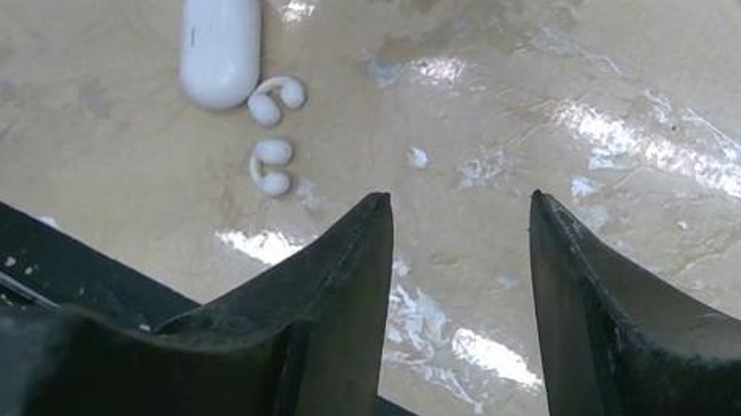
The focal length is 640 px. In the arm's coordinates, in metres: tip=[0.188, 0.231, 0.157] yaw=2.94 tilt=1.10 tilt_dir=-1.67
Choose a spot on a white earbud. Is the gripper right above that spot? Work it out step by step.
White earbud: pixel (264, 110)
Where the gripper would land: (522, 238)
Offset right in the picture ≈ -0.122 m
Offset up in the picture ≈ 0.061 m
Picture right, in the arm's axes = (cos(yaw), sin(yaw)) = (cos(2.94), sin(2.94)) = (-0.980, 0.200)
Picture up, in the arm's axes = (-sin(yaw), cos(yaw)) = (-0.200, -0.980)
Move = offset right · picture right + offset up · picture up = -0.122 · (-0.980, 0.200) + 0.061 · (-0.200, -0.980) = (0.107, -0.084) m
Target = tip + move = (0.188, 0.231) + (0.107, -0.084) = (0.295, 0.147) m
Length of the move = √(0.107² + (-0.084)²) = 0.136 m
Lined up (within 0.02 m)? 0.136 ≥ 0.02, so no
